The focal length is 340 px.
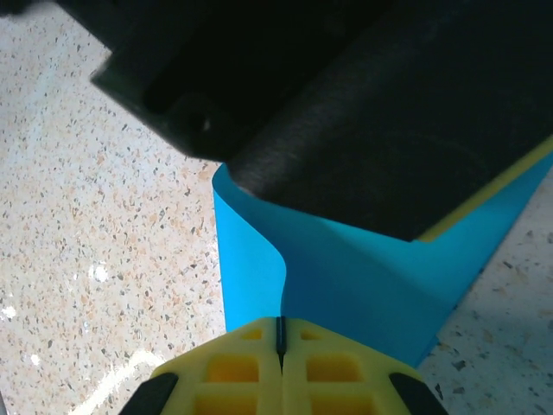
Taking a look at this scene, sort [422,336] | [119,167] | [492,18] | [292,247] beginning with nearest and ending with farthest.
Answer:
[492,18], [422,336], [292,247], [119,167]

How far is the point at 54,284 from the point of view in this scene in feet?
0.645

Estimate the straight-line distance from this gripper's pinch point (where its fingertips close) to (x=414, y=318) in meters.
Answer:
0.041

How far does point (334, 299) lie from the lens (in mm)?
113

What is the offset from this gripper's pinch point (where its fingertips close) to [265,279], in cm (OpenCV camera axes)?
(-0.5, -1.1, 2.1)

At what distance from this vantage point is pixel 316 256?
0.118 meters

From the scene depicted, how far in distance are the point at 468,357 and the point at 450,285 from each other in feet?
0.068

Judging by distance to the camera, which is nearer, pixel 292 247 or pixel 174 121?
pixel 174 121

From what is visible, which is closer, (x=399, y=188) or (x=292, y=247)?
(x=399, y=188)

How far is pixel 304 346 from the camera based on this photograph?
0.072 metres

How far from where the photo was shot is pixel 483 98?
47mm

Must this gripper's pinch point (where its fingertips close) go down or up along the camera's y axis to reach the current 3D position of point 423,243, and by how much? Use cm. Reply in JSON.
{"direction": "up", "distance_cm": 2.5}

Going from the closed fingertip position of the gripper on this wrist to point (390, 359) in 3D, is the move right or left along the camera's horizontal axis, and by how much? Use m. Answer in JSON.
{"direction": "right", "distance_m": 0.021}

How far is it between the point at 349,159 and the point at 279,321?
0.053 meters

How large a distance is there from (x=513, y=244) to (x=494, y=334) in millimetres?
26

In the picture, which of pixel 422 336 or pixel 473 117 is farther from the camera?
pixel 422 336

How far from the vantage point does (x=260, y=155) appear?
0.047 metres

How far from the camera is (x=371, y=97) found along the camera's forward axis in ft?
0.140

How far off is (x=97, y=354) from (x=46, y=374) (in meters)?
0.050

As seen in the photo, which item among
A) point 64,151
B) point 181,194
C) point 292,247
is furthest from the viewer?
point 64,151

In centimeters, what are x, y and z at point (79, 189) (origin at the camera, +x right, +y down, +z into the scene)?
(-11.4, -1.2, 19.2)

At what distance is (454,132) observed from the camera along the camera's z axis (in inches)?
1.93

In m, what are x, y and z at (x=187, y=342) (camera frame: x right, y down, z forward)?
(-0.039, 0.057, 0.145)

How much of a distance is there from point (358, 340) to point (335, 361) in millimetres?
43

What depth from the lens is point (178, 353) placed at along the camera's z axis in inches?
5.80

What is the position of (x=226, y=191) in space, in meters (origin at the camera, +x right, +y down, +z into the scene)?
(-0.019, -0.007, 0.128)

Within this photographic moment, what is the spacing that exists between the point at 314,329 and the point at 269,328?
11 mm
